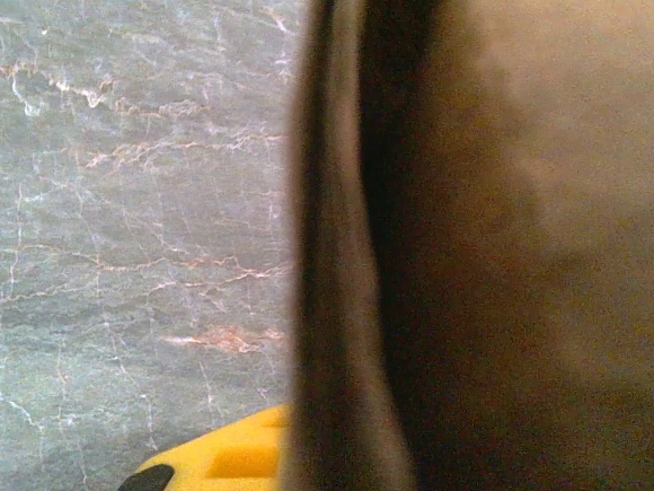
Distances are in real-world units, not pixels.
Query: Find the distance between pixel (59, 32) and pixel (112, 51).
Result: about 0.023 m
Query: For this photo, is pixel (23, 403) or pixel (112, 51) closer to the camera?
Result: pixel (23, 403)
Query: Give me the range from the camera to pixel (199, 388).
Result: about 0.165 m
Query: Range to pixel (222, 391)?
Result: about 0.169 m
Query: Depth of pixel (59, 32) from the viewer?
Result: about 0.202 m
Query: Give me the range from the camera to pixel (213, 329).
Result: about 0.178 m
Query: How far into the scene is pixel (254, 158), counting from the camera?
Result: about 0.225 m
